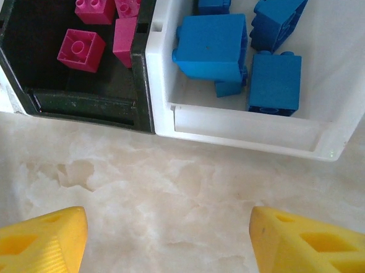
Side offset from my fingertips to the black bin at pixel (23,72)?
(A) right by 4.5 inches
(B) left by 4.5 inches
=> (B)
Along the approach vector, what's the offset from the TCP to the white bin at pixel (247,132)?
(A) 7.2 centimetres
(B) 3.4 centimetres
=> (A)
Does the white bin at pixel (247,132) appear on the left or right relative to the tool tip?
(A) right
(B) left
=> (A)
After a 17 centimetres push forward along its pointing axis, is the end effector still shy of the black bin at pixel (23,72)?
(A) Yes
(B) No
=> (B)
